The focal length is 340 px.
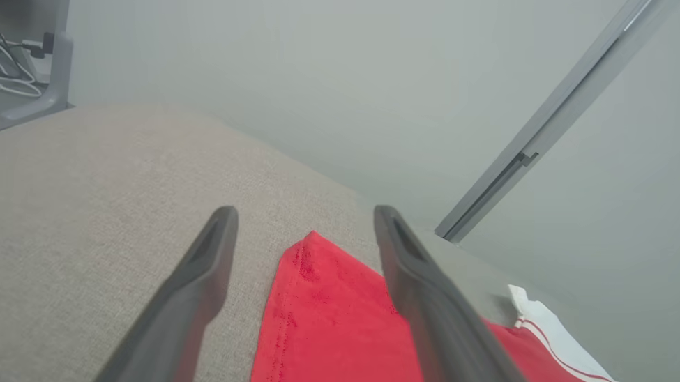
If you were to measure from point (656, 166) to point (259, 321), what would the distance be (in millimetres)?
850

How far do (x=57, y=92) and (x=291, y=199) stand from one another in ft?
2.643

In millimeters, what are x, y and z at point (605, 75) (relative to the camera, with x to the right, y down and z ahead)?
(488, -213, 652)

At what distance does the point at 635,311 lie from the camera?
845mm

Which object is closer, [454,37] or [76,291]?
[76,291]

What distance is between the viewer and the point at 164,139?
1.172 ft

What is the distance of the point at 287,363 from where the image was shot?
20.9 centimetres

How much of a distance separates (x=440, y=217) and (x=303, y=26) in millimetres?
508

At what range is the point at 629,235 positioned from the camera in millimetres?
776

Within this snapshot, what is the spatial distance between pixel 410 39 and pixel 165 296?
2.267ft

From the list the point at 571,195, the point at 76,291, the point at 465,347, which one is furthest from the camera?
the point at 571,195

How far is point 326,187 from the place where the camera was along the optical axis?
0.443 metres

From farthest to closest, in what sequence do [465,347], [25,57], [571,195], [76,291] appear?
[25,57] > [571,195] > [76,291] > [465,347]

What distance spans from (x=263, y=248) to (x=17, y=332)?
0.166m

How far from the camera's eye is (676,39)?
602 mm

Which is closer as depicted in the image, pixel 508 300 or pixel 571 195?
pixel 508 300

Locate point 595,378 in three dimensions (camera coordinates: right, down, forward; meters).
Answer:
(0.268, 0.196, 0.365)

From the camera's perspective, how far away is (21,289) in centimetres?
17.1

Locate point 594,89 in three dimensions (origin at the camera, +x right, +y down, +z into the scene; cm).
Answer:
(47.9, -19.1, 66.8)

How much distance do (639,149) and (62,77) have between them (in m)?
1.284

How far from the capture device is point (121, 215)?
0.243 m

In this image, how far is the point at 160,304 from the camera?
68 millimetres

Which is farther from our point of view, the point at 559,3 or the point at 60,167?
the point at 559,3
